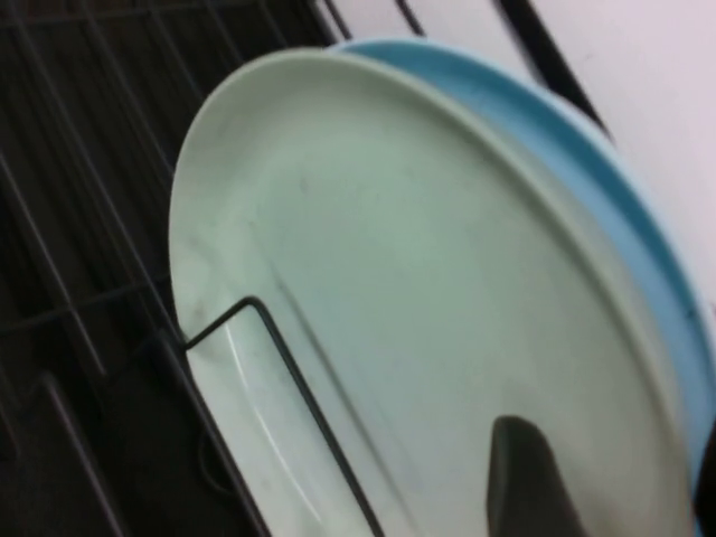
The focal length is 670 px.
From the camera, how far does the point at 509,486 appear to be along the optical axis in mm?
88

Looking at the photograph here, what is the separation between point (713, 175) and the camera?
0.877 feet

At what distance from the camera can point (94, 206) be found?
1.047 ft

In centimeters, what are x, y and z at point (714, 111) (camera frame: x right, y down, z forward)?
(14.2, -6.4, 26.6)

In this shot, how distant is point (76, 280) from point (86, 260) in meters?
0.011

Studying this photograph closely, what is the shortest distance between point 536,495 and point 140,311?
9.88 inches

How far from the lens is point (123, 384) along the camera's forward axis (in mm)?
294

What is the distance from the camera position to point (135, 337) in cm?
30.3

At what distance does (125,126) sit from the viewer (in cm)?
34.3

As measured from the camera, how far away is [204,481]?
0.295m

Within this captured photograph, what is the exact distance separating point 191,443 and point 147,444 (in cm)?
1.9

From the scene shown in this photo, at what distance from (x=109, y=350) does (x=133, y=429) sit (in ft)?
0.117

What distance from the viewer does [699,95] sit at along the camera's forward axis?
0.268m

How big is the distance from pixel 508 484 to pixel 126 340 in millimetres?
244

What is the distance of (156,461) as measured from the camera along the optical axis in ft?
0.949

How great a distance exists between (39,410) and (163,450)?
0.053 m

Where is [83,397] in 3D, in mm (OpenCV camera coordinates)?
(-111, 51, 283)

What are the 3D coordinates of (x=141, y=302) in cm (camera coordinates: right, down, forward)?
(-9.4, 1.2, 30.8)
